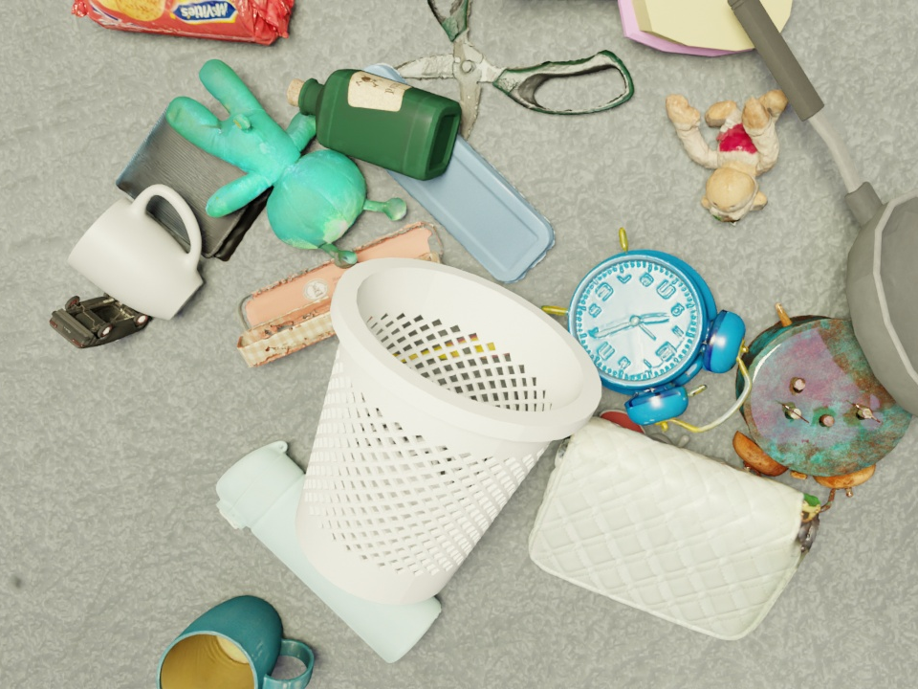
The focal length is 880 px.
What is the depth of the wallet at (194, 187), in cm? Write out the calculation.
Endpoints: (134, 154), (246, 232)
Real size: about 11.5 cm
Apparent size = sqrt((246 - 134)^2 + (232 - 154)^2) = 136 px
Distance from the camera = focal length * real size / apparent size = 880 * 11.5 / 136 = 74.4 cm
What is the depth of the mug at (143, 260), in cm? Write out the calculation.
Endpoints: (182, 198), (104, 293)
Real size: about 10.1 cm
Apparent size = sqrt((182 - 104)^2 + (293 - 198)^2) = 123 px
Distance from the camera = focal length * real size / apparent size = 880 * 10.1 / 123 = 72.3 cm
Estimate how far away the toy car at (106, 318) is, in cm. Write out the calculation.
Endpoints: (49, 321), (151, 319)
Real size: about 8.4 cm
Apparent size = sqrt((151 - 49)^2 + (321 - 319)^2) = 102 px
Distance from the camera = focal length * real size / apparent size = 880 * 8.4 / 102 = 72.5 cm
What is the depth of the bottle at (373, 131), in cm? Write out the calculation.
Endpoints: (288, 89), (454, 146)
Real size: about 13.4 cm
Apparent size = sqrt((454 - 288)^2 + (146 - 89)^2) = 176 px
Distance from the camera = focal length * real size / apparent size = 880 * 13.4 / 176 = 67.0 cm
